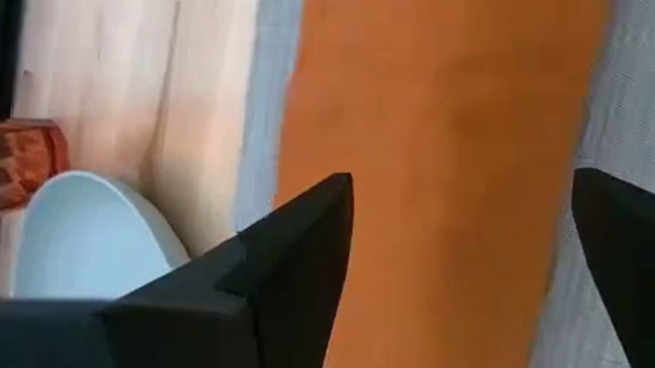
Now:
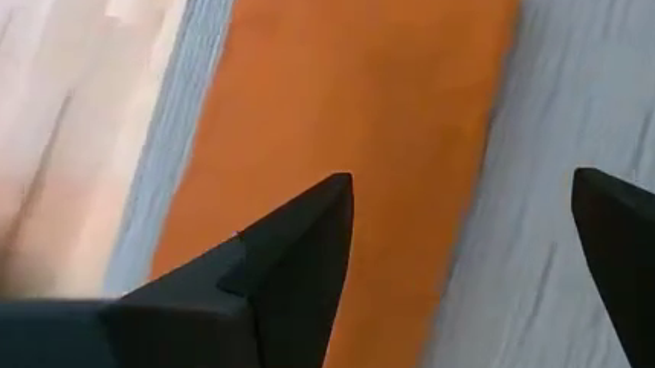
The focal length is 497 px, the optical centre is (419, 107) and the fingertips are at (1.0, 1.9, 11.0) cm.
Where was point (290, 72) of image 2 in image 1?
out of view
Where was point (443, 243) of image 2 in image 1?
[576, 89]
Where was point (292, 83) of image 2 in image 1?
out of view
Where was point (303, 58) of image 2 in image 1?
out of view
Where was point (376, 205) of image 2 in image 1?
[493, 58]
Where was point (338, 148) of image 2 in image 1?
[449, 9]
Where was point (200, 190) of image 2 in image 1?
[313, 76]
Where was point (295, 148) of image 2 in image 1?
[404, 17]
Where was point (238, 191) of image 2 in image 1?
[351, 72]
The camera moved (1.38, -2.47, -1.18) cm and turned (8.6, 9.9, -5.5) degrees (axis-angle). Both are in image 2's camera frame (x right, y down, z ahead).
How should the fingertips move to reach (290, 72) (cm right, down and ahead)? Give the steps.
In image 1: out of view, so can't triangulate
Depth ~ 20.1 cm
Right of the camera = (x - centre x) * depth / focal length = (290 - 419) * 20.1 / 497 = -5.2 cm
Down from the camera = (y - centre y) * depth / focal length = (72 - 107) * 20.1 / 497 = -1.4 cm
From the fingertips = (right, down, depth) - fingertips = (-5.2, -1.4, 20.1) - (1.0, 1.9, 11.0) = (-6.2, -3.3, 9.1) cm
Would closing now pinch that exact spot? no
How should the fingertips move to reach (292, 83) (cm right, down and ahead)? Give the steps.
In image 1: out of view, so can't triangulate
Depth ~ 20.0 cm
Right of the camera = (x - centre x) * depth / focal length = (292 - 419) * 20.0 / 497 = -5.1 cm
Down from the camera = (y - centre y) * depth / focal length = (83 - 107) * 20.0 / 497 = -1.0 cm
From the fingertips = (right, down, depth) - fingertips = (-5.1, -1.0, 20.0) - (1.0, 1.9, 11.0) = (-6.1, -2.9, 9.0) cm
Would closing now pinch that exact spot? no
